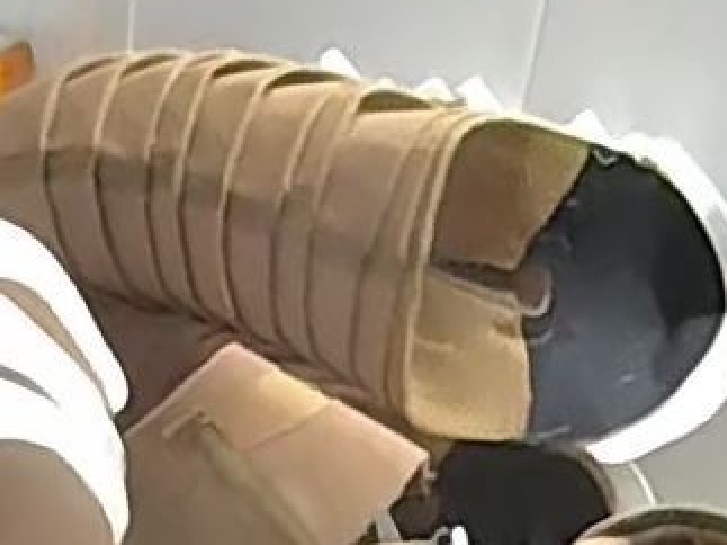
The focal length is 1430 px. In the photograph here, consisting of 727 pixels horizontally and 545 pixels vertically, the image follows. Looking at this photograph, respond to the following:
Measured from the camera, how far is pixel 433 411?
824mm

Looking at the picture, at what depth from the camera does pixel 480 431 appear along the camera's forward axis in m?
0.825

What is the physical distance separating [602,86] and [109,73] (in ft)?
1.163

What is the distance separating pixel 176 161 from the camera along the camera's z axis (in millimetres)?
807

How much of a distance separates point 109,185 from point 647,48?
15.61 inches

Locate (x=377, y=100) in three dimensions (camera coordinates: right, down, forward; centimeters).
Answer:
(0.7, -9.6, 81.4)

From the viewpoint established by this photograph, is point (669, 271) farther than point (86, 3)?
No

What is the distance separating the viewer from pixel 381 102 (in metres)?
0.811

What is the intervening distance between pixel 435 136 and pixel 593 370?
185 millimetres

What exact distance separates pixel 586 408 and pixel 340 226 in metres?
0.185

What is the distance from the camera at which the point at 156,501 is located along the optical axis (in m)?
0.661

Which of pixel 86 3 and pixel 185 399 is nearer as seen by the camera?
pixel 185 399

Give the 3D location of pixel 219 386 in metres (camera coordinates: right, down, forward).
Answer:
(-0.068, 0.053, 0.667)

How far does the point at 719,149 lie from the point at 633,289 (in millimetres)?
189

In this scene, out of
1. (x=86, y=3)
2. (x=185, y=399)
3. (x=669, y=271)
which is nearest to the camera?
(x=185, y=399)

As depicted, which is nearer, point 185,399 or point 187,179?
point 185,399

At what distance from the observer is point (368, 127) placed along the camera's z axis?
2.607 feet

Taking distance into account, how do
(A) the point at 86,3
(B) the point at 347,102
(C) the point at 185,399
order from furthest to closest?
(A) the point at 86,3 → (B) the point at 347,102 → (C) the point at 185,399

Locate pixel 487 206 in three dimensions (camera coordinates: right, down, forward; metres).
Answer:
(0.070, -0.037, 0.832)

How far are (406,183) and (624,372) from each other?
19.4 centimetres

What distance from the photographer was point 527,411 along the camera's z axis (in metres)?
0.832

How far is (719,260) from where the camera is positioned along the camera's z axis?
88.0 centimetres

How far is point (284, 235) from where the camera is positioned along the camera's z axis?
79.1cm
